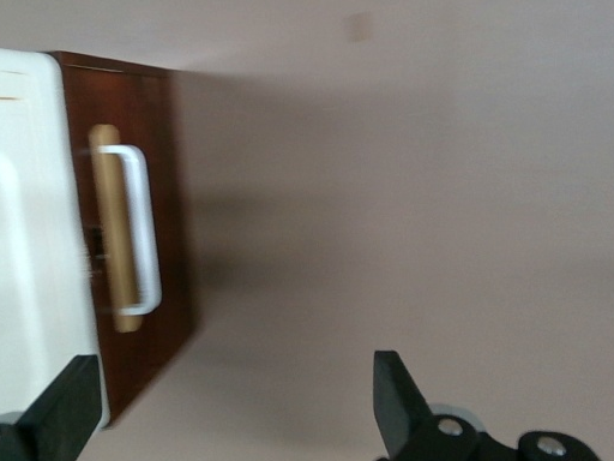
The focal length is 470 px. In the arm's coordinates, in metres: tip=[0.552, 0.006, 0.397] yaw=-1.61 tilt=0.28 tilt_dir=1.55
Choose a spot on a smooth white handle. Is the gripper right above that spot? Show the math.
Smooth white handle: at (133, 159)
Going straight down, the gripper lands at: (352, 177)
Offset right in the picture ≈ -0.187 m
Offset up in the picture ≈ 0.034 m
Picture right, in the arm's axes = (cos(yaw), sin(yaw)) = (cos(-1.61), sin(-1.61)) = (-0.039, -0.999)
Picture up, in the arm's axes = (-sin(yaw), cos(yaw)) = (0.999, -0.039)
Move = offset right · picture right + offset up · picture up = -0.187 · (-0.039, -0.999) + 0.034 · (0.999, -0.039) = (0.041, 0.185) m
Goal = tip + move = (0.552, 0.006) + (0.041, 0.185) = (0.593, 0.191) m
Length of the move = √(0.041² + 0.185²) = 0.189 m
Lined up (within 0.02 m)? 0.189 ≥ 0.02, so no
